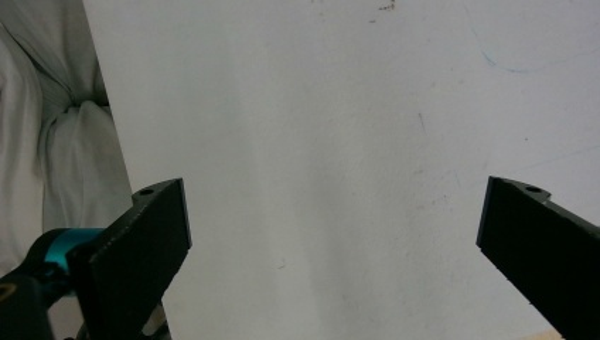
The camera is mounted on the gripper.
measured depth of pixel column 268, row 213: 23.9 centimetres
camera-to-pixel column 54, row 173 distance: 35.2 centimetres
pixel column 255, row 296 range from camera: 23.6 centimetres
viewer distance to pixel column 174, row 132: 24.5 centimetres
pixel column 353, row 81 camera distance: 24.3 centimetres
